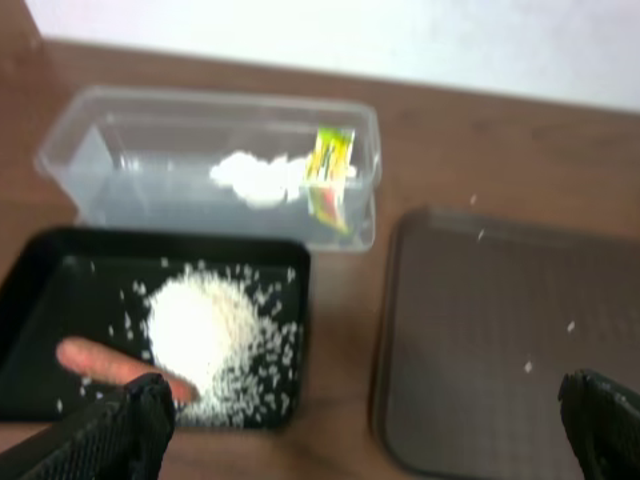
Query: Would the gripper still be short of the carrot after advancing 300 millimeters in the direction it points?
a. Yes b. No
Result: b
Query: Operator question: is the carrot to the gripper's left in this view?
a. No b. Yes
Result: b
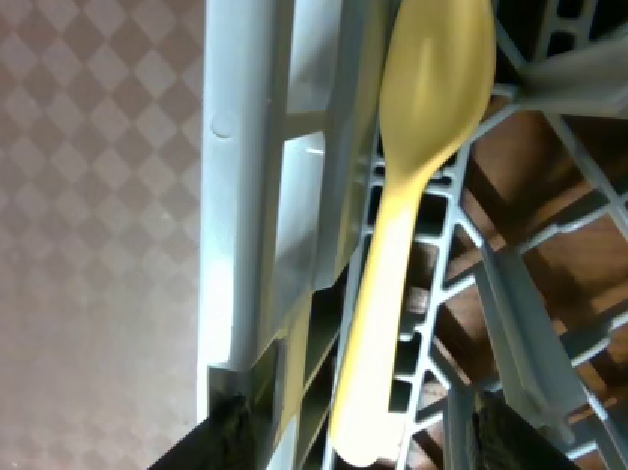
Query: Would the gripper still be short of the yellow spoon after advancing 39 millimeters in the direction it points?
a. Yes b. No
Result: a
Query: Operator question: is the yellow spoon to the gripper's left in this view?
a. No b. Yes
Result: a
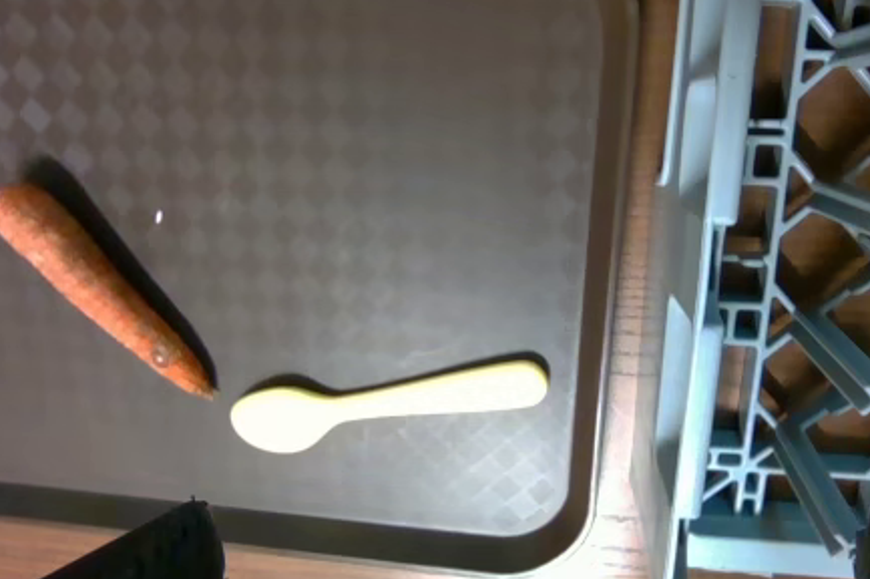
Query: Would the gripper still be short of the carrot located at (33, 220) after advancing 85 millimeters in the direction it points?
a. Yes b. No
Result: a
Query: Operator question: is the yellow spoon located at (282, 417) to the gripper's left in this view?
a. No b. Yes
Result: b
